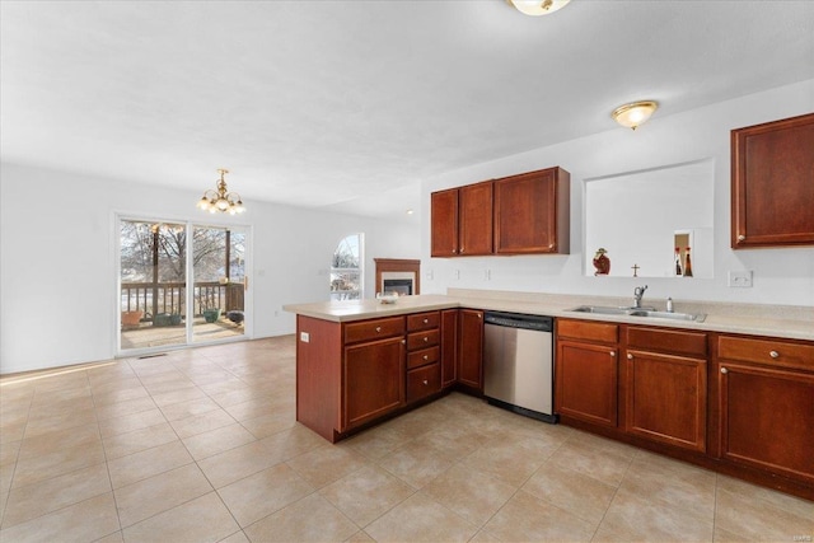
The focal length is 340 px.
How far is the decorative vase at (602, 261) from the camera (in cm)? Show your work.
Endpoints: (601, 247), (601, 275)
Physical span ~ 24.8 cm
Span in the image = 275 - 247 = 28 px
Distance = focal length * physical span / span in the image = 340 * 24.8 / 28 = 301.1 cm
